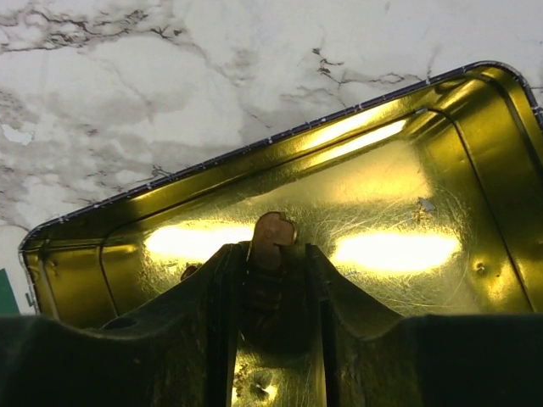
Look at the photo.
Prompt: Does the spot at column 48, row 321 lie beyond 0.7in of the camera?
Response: Yes.

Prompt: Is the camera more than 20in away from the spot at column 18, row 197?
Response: No.

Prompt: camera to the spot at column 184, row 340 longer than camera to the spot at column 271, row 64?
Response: No.

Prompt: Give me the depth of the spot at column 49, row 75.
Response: Maybe 7.0in.

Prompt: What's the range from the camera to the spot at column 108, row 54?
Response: That's 6.9in.

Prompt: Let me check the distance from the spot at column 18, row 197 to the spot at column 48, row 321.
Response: approx 6.7in

